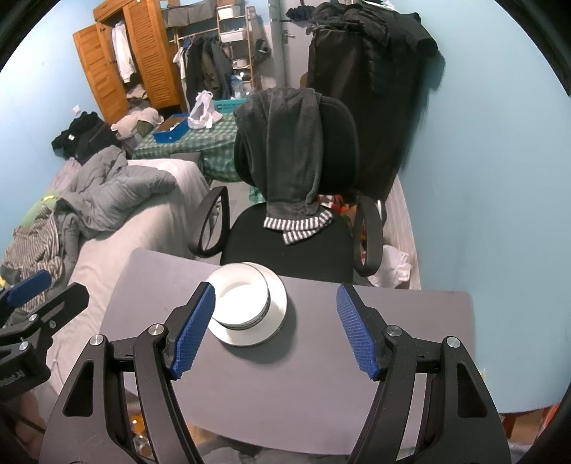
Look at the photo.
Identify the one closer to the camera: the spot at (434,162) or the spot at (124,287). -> Looks like the spot at (124,287).
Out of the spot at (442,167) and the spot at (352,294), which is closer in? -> I'd say the spot at (352,294).
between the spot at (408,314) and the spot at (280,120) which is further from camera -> The more distant is the spot at (280,120).
